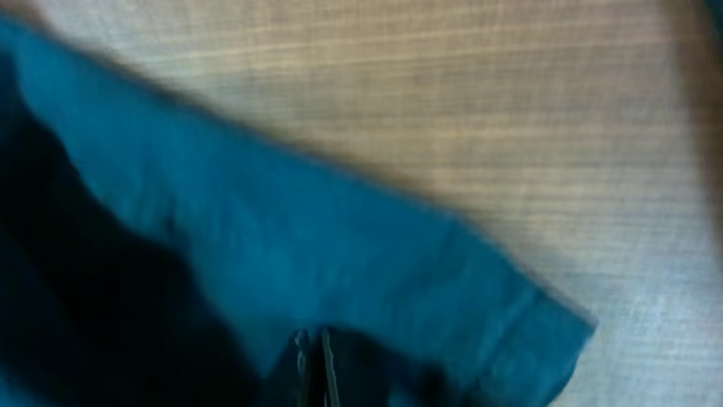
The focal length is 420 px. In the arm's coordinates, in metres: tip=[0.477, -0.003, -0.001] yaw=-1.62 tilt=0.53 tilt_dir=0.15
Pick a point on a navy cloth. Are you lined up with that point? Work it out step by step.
Navy cloth: pixel (137, 241)
Spot straight below the gripper: (329, 339)
Error right in the picture ≈ -0.055 m
Error up in the picture ≈ 0.022 m
Picture right, in the arm's axes = (cos(yaw), sin(yaw)) = (cos(-1.62), sin(-1.62)) = (-0.049, -0.999)
Picture up, in the arm's axes = (-sin(yaw), cos(yaw)) = (0.999, -0.049)
Move = error right * picture right + error up * picture up = -0.055 * (-0.049, -0.999) + 0.022 * (0.999, -0.049) = (0.025, 0.054) m
Target = tip + move = (0.477, -0.003) + (0.025, 0.054) = (0.502, 0.051) m
Distance to move = sqrt(0.025^2 + 0.054^2) = 0.060 m
Lined up (within 0.02 m)? 0.060 >= 0.02, so no
